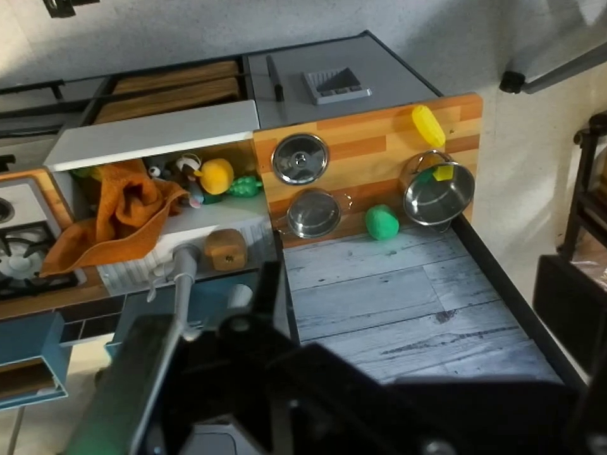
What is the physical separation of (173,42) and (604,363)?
1.324 meters

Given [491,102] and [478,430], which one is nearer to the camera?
[478,430]

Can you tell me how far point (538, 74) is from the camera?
139.2cm

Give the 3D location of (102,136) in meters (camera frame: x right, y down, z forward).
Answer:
(-0.356, -0.163, 0.852)

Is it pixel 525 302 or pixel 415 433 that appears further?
pixel 525 302

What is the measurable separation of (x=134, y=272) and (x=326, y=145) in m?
0.428

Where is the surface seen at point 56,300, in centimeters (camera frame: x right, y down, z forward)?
(-44.7, 13.3, 87.8)

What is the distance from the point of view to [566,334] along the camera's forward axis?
13.6 centimetres

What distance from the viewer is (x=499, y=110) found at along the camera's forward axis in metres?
1.359

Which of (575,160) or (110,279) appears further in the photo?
(575,160)

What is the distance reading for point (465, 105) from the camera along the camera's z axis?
76.0cm

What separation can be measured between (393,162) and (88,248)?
1.800 feet

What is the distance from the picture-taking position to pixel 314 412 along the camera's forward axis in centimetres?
8.3

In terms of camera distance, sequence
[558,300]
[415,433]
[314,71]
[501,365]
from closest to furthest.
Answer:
[415,433] → [558,300] → [501,365] → [314,71]

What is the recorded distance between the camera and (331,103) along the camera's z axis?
860mm

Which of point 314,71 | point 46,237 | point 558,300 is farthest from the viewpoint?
point 314,71

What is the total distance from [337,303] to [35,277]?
54.5 cm

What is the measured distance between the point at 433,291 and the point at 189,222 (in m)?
0.451

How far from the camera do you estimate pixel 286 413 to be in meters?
0.094

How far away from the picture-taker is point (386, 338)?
68.1 centimetres

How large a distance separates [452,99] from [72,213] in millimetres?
665

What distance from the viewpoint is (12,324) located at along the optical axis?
0.835 meters

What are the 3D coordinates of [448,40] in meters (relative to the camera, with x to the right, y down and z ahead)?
(0.417, -0.538, 1.307)
